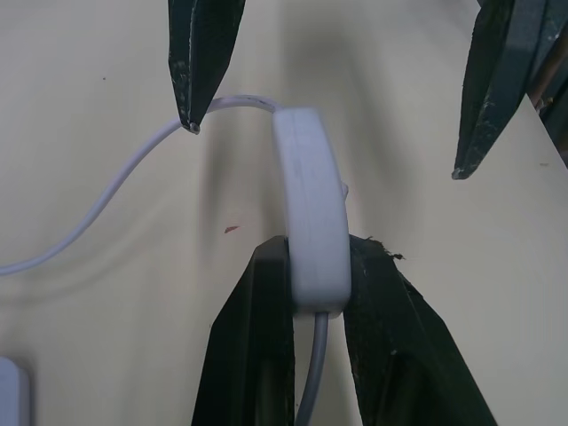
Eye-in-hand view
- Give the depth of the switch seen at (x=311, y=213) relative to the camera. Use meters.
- It's about 0.079 m away.
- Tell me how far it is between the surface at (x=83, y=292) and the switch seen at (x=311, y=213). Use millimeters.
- My estimate is 129 mm.
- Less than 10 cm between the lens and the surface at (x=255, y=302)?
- Yes
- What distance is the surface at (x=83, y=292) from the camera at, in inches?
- Close to 6.2 in.
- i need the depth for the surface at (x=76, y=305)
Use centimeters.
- The depth is 15.4 cm.
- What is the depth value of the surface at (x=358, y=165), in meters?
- It's roughly 0.180 m from the lens.
